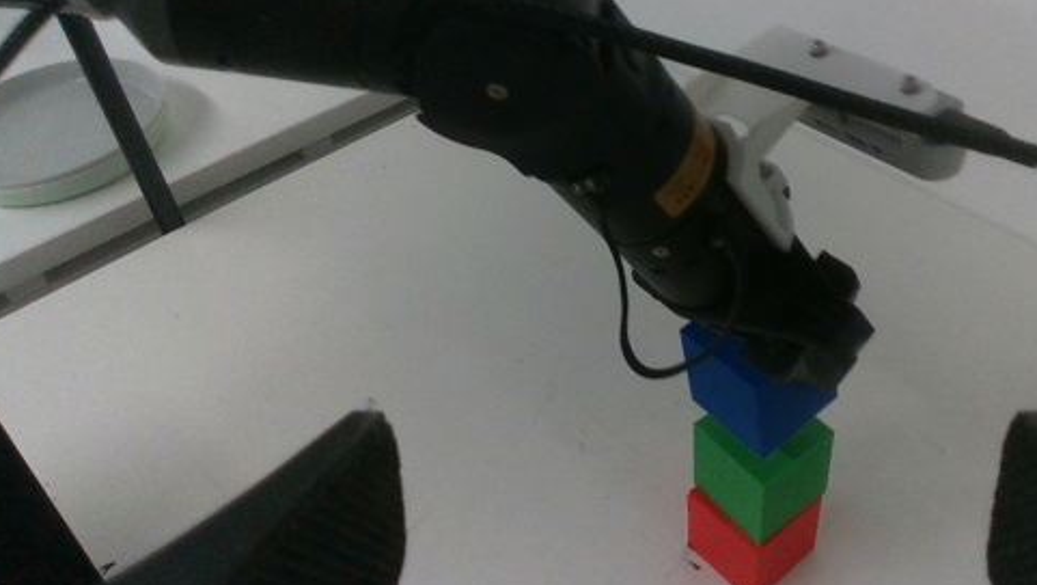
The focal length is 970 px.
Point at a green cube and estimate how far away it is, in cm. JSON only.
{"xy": [762, 488], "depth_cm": 45.4}
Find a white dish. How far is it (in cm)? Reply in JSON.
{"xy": [37, 154], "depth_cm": 81.8}
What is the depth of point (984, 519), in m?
0.565
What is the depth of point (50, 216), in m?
0.780
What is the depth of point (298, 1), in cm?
25.0
